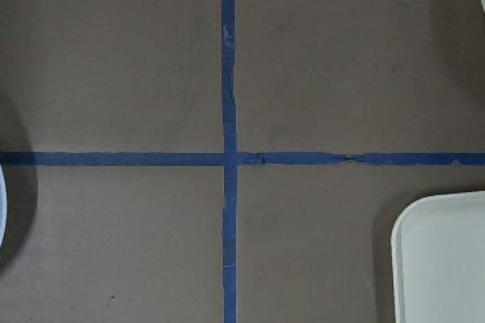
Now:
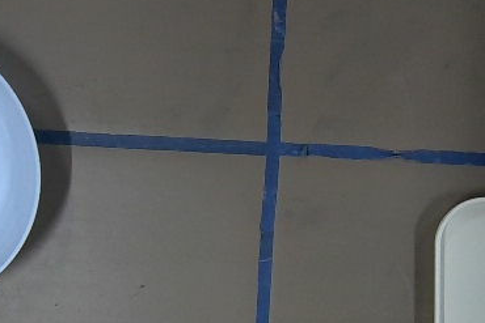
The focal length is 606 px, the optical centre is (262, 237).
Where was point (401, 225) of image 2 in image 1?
[358, 226]
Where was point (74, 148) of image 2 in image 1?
[39, 168]
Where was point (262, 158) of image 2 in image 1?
[220, 169]
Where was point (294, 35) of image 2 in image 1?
[243, 50]
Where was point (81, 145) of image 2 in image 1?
[46, 165]
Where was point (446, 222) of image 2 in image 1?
[400, 222]
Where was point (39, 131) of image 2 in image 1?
[5, 153]
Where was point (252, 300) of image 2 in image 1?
[218, 305]
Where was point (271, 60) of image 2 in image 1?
[223, 74]
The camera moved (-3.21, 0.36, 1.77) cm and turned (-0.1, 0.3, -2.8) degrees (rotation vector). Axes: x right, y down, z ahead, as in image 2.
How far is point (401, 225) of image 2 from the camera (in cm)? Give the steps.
Match in image 1: (358, 226)
Lens distortion: small
Without the rotation = (358, 226) rotated by (0.1, -0.3, 2.8) degrees = (355, 230)
Shift in x = 355 - 401 = -46 px
Pixels from centre = 355 - 262 = 93 px
Depth = (focal length * move right - pixels from centre * move ahead) / shift = (606 * (-3.21) - 93 * 1.77) / (-46) = (-1945.26 - 164.61) / (-46) = -2109.87 / (-46) = 45.9 cm
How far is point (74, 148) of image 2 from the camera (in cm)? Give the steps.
Match in image 1: (39, 168)
Lens distortion: small
Without the rotation = (39, 168) rotated by (0.1, -0.3, 2.8) degrees = (39, 156)
Shift in x = 39 - 74 = -35 px
Pixels from centre = 39 - 262 = -223 px
Depth = (focal length * move right - pixels from centre * move ahead) / shift = (606 * (-3.21) - (-223) * 1.77) / (-35) = (-1945.26 - (-394.71)) / (-35) = -1550.55 / (-35) = 44.3 cm
